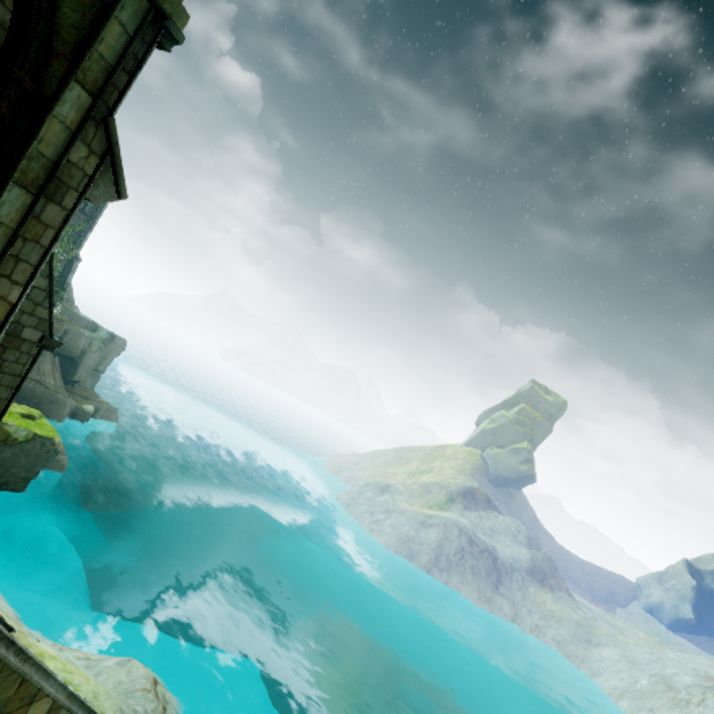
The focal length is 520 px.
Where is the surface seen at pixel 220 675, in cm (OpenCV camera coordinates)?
(-425, 985, 1577)

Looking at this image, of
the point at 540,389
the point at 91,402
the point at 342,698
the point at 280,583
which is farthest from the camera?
the point at 540,389

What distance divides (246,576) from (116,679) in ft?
89.5

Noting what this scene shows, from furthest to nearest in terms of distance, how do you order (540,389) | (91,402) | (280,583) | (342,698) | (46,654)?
1. (540,389)
2. (280,583)
3. (91,402)
4. (342,698)
5. (46,654)

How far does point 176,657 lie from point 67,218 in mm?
14044

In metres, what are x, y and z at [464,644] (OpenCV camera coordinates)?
(7.38, 20.11, 36.46)

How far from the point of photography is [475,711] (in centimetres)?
3191

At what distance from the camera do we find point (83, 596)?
61.6ft

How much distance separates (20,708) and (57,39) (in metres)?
8.86

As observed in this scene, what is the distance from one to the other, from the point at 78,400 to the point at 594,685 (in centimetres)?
4090

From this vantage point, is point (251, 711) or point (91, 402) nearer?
point (251, 711)

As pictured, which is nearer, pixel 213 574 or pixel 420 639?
pixel 420 639

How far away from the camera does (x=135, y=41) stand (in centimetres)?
672

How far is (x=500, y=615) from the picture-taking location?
42.0 meters

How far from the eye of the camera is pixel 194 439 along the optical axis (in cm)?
7458

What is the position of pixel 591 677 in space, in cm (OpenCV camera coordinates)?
(1701, 2349, 3870)

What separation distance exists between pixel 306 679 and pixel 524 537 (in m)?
29.0

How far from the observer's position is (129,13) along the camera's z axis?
652 centimetres

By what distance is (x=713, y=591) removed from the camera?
6133 centimetres

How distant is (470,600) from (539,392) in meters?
42.7

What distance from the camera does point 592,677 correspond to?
38.7 meters

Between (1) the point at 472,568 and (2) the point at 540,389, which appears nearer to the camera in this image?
(1) the point at 472,568

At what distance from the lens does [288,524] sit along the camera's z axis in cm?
4894
